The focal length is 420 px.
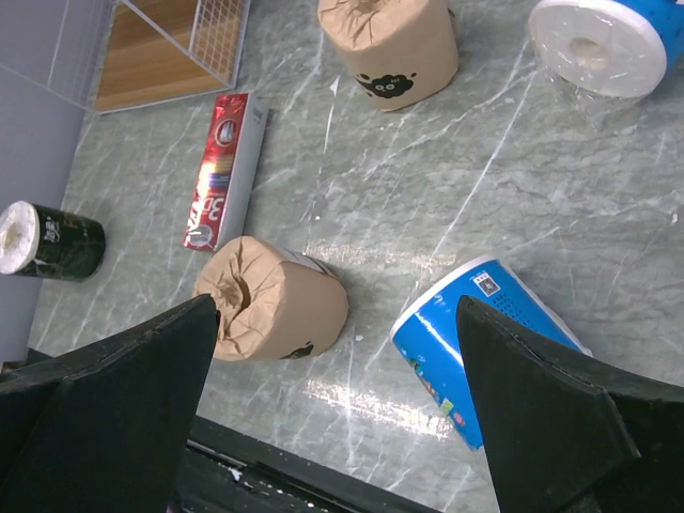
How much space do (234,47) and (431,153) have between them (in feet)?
1.09

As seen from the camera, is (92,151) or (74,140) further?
(74,140)

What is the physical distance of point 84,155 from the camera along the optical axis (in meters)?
0.70

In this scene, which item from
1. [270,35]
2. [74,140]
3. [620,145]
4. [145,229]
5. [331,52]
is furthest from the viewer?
[74,140]

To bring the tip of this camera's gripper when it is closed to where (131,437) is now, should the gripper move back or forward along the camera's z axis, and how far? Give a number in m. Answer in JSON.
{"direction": "back", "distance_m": 0.057}

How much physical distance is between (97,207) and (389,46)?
1.779 feet

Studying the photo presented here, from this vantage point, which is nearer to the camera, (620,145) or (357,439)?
(620,145)

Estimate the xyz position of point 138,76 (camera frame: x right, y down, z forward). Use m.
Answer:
(-0.332, -0.279, 0.653)

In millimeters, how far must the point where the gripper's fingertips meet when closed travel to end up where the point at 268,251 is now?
224

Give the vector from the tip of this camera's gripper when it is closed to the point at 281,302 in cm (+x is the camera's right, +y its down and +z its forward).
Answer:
(-5.1, 2.2, 19.5)

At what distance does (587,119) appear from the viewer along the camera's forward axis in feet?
1.22

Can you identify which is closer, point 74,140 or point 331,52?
point 331,52

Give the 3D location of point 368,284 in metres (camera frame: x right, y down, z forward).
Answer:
(0.019, 0.032, 0.436)

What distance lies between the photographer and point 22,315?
0.70 meters

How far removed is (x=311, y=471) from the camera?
0.43 metres

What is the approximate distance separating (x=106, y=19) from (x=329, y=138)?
597 millimetres

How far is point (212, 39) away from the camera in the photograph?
1.924 feet

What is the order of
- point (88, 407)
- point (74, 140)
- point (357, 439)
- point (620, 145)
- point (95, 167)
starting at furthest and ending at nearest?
point (74, 140) → point (95, 167) → point (357, 439) → point (620, 145) → point (88, 407)

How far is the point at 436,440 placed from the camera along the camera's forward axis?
0.38 metres

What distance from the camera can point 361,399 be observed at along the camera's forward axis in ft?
1.37

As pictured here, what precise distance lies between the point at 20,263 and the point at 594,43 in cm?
68.4

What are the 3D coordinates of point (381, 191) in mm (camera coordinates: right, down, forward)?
(33, -66, 448)

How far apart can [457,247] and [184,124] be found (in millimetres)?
438

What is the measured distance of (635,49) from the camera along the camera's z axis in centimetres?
29.0

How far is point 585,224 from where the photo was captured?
1.173 ft

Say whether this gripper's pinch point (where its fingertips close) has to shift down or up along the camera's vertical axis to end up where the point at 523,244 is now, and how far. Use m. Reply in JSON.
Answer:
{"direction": "up", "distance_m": 0.027}

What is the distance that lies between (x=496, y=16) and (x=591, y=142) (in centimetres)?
16.8
